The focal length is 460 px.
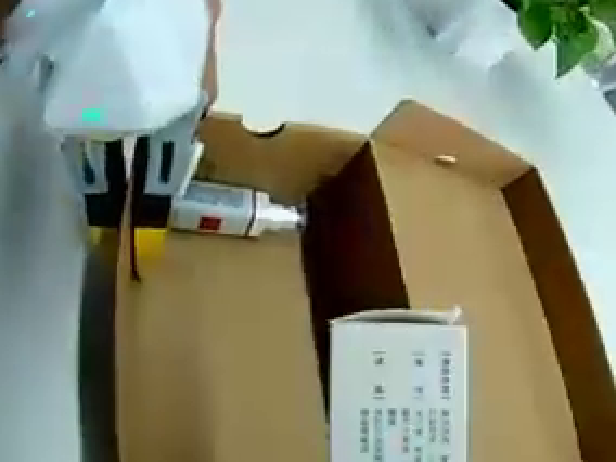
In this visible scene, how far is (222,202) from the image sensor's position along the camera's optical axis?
1.054ft

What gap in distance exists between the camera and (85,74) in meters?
0.153

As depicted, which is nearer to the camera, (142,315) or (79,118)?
(79,118)

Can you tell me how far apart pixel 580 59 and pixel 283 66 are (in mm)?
439

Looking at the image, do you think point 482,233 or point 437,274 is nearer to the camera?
point 437,274

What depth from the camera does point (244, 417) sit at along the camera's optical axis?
0.269 meters

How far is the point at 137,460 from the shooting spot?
232 millimetres

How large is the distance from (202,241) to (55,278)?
0.112 meters

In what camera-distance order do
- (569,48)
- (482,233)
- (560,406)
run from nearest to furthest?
(560,406) < (482,233) < (569,48)

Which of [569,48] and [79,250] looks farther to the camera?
[569,48]

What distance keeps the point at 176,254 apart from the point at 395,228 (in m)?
0.154

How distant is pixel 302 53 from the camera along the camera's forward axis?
51.5 cm

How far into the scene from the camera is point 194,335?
29.0 cm

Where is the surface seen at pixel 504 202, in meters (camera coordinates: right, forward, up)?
(0.172, 0.379, 0.029)

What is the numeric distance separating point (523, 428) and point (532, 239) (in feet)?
0.560

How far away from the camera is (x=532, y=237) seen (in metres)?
0.355

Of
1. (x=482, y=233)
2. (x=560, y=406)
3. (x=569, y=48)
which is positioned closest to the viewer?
(x=560, y=406)

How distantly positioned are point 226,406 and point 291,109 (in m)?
0.294

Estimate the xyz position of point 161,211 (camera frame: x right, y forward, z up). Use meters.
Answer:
(-0.087, 0.265, 0.014)

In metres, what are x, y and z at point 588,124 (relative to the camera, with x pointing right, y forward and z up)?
(0.546, 0.777, 0.236)

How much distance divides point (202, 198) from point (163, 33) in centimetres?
16.4

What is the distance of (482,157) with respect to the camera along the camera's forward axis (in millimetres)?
352

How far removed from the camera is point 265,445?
0.263m
